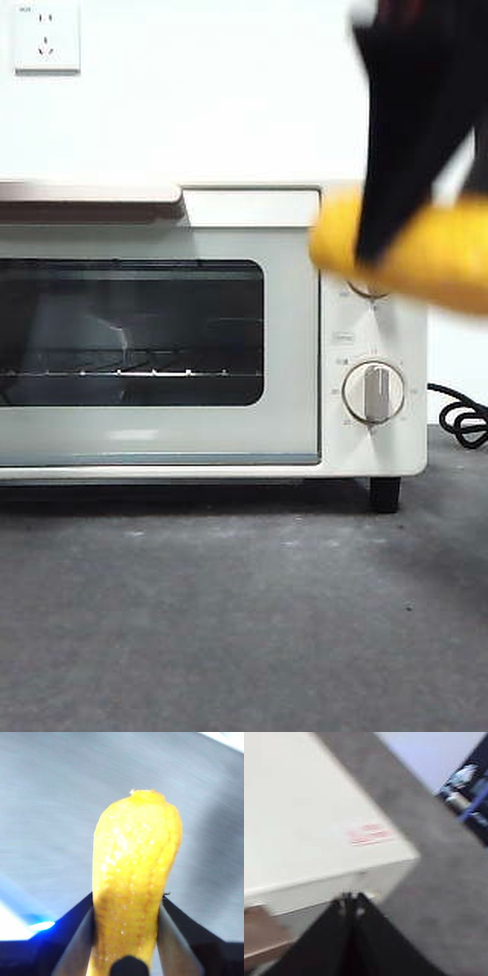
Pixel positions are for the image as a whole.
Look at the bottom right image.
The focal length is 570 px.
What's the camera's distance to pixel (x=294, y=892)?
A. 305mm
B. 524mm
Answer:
A
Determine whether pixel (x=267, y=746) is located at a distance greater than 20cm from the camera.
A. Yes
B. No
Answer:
A
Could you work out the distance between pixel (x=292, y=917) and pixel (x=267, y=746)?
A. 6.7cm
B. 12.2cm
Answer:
B
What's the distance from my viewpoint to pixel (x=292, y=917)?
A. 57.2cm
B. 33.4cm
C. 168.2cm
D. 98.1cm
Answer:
B
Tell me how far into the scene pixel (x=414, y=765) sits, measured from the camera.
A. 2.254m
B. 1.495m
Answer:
B
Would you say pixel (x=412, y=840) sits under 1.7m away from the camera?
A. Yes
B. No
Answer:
A
